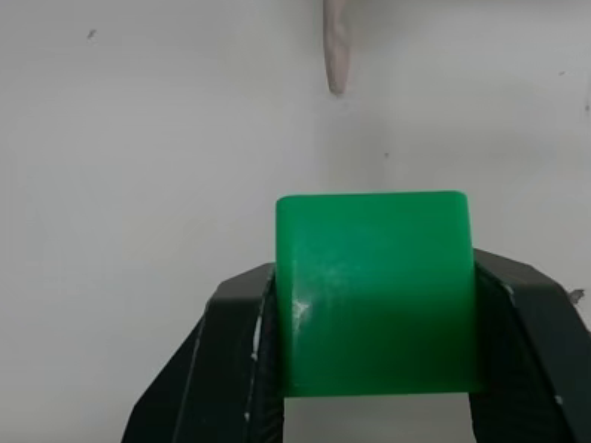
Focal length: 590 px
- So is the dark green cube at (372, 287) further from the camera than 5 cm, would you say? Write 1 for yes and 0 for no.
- 1
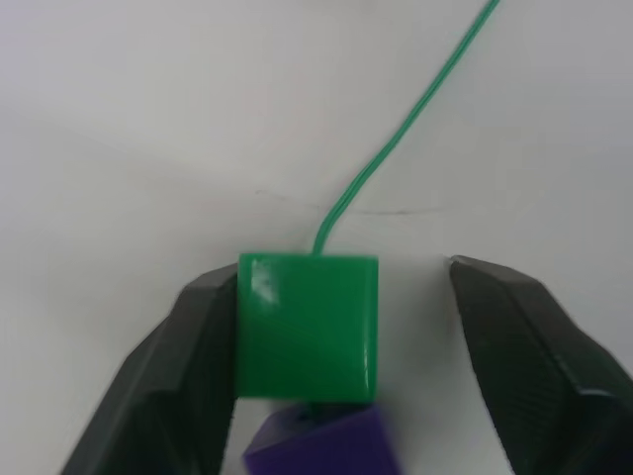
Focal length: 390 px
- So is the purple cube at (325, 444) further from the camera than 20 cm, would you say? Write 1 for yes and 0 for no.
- 0
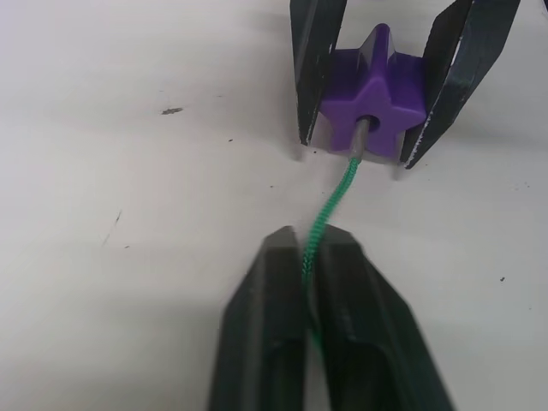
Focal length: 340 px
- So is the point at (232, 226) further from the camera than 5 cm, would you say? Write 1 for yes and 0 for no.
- 1
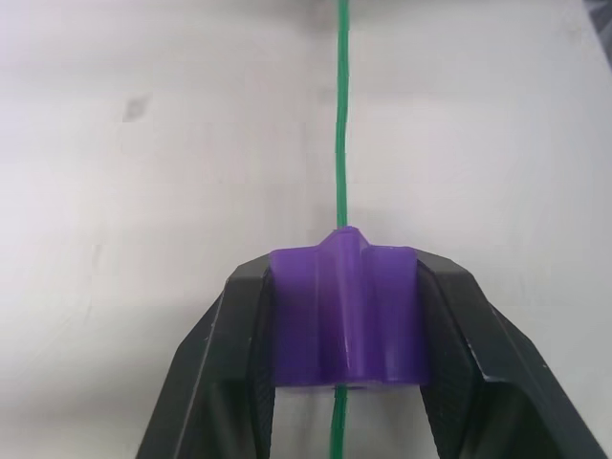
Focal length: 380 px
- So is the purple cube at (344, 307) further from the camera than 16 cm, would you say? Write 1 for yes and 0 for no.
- 0
